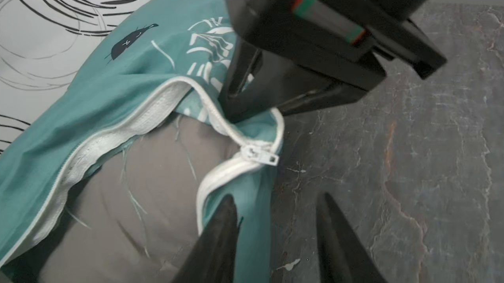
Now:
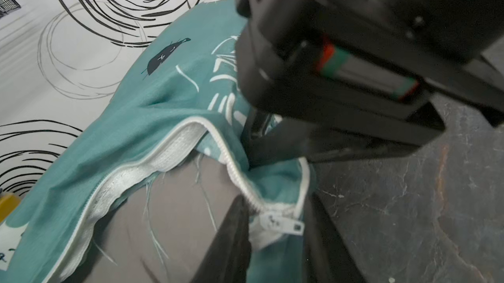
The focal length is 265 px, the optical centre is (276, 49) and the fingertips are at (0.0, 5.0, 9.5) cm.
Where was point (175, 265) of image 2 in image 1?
[153, 220]
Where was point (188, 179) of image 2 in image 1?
[168, 139]
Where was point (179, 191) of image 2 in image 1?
[158, 151]
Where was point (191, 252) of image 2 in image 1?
[170, 205]
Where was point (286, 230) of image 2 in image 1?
[263, 161]
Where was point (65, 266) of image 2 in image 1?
[39, 229]
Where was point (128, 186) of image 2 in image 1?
[104, 151]
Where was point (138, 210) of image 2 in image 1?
[114, 174]
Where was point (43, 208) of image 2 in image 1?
[16, 172]
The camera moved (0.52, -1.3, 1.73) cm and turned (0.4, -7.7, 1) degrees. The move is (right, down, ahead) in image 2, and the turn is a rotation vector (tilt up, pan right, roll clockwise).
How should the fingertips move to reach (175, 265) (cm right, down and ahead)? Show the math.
Match in image 1: (153, 220)
Lens distortion: small
Without the rotation = (153, 220) rotated by (-0.4, 7.7, -1) degrees = (196, 216)
Disparity in y = 216 − 265 = -49 px
Pixels from centre = 216 − 49 = 167 px
Depth = (focal length × move down − pixels from centre × move ahead) ÷ disparity = (265 × (-1.3) − 167 × 1.73) ÷ (-49) = (-344.5 − 288.91) ÷ (-49) = -633.41 ÷ (-49) = 12.9 cm
Right of the camera ≈ -4.9 cm
Down from the camera ≈ 9.9 cm
From the fingertips = (right, down, depth) − fingertips = (-4.9, 9.9, 12.9) − (0.0, 5.0, 9.5) = (-4.9, 4.9, 3.4) cm
Is that point where the fingertips would close? no
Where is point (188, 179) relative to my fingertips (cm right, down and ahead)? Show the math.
Match in image 1: (168, 139)
Lens distortion: small
Without the rotation = (168, 139) rotated by (-0.4, 7.7, -1) degrees = (209, 139)
Disparity in y = 139 − 179 = -40 px
Pixels from centre = 139 − 49 = 90 px
Depth = (focal length × move down − pixels from centre × move ahead) ÷ disparity = (265 × (-1.3) − 90 × 1.73) ÷ (-40) = (-344.5 − 155.7) ÷ (-40) = -500.2 ÷ (-40) = 12.5 cm
Right of the camera ≈ -4.1 cm
Down from the camera ≈ 5.7 cm
From the fingertips = (right, down, depth) − fingertips = (-4.1, 5.7, 12.5) − (0.0, 5.0, 9.5) = (-4.1, 0.7, 3.0) cm
Is that point where the fingertips would close? no
